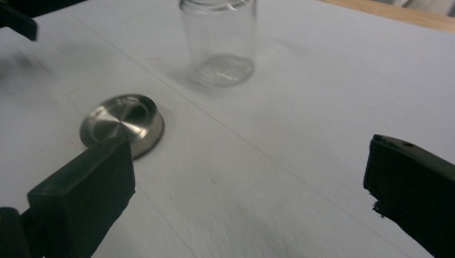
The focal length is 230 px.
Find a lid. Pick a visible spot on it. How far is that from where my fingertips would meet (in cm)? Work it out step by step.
Where the fingertips would meet: pixel (245, 142), depth: about 11.2 cm
Lid: pixel (122, 125), depth: about 21.8 cm
Ahead = object depth - fingertip depth = 21.8 - 11.2 = 10.6 cm
Right of the fingertips: about -10.7 cm
Down from the fingertips: about -1.0 cm
Straight-line distance = sqrt(ahead^2 + right^2 + down^2) = sqrt(10.6^2 + (-10.7)^2 + (-1.0)^2) = 15.1 cm
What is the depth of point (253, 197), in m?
0.18
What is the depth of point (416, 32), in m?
0.32
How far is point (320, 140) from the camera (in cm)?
20.8
